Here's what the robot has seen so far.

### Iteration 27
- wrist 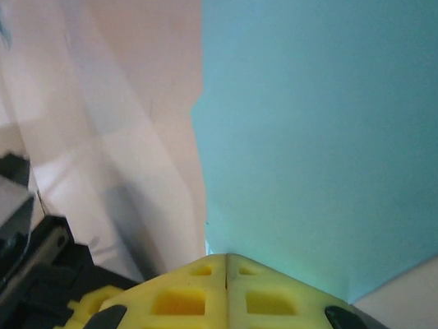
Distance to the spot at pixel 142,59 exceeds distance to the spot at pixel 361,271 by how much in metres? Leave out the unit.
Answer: 0.046
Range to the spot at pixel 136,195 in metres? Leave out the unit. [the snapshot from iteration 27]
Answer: 0.156
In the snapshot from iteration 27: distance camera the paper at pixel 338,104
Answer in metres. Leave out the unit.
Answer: 0.054

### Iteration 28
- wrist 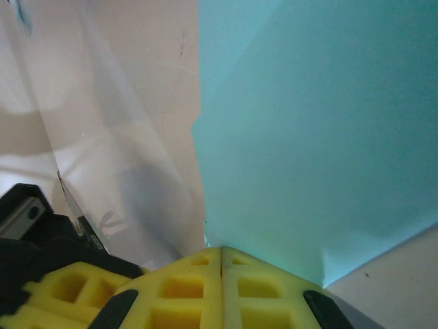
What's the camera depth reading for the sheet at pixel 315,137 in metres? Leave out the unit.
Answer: 0.054
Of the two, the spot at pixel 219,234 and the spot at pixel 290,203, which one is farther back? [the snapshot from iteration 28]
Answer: spot at pixel 219,234
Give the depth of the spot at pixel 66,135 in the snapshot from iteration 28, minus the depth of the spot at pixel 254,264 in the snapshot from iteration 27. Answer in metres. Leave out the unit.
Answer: 0.263
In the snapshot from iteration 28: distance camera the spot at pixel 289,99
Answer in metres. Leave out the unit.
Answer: 0.057
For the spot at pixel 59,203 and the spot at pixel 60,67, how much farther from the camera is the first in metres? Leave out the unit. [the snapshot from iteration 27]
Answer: 0.226
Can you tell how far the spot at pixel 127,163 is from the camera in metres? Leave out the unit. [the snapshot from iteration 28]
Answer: 0.165
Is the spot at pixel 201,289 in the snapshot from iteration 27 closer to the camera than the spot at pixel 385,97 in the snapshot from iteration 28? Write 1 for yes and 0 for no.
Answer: 0
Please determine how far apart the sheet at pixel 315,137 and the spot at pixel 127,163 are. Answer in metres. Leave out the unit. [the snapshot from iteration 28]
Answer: 0.134
